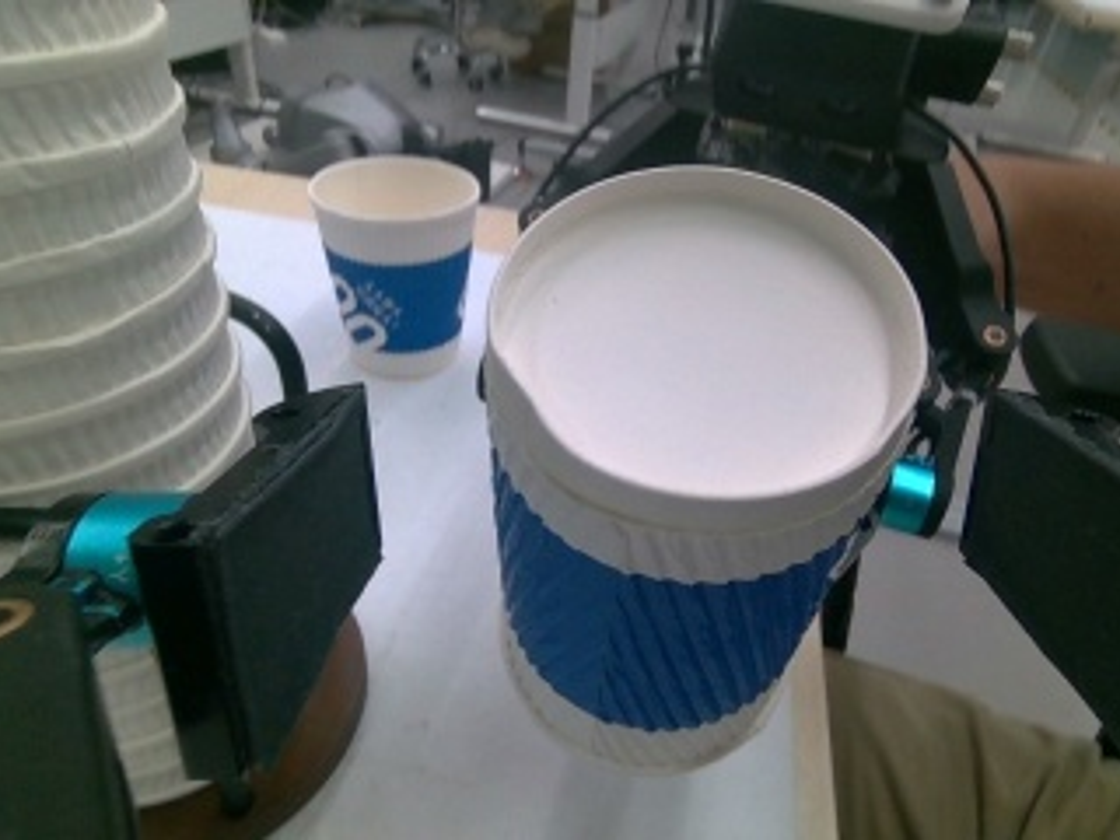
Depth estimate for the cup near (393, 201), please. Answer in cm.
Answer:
39.4 centimeters
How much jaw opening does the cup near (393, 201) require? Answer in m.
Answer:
0.063 meters
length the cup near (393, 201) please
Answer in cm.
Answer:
11.3 centimeters
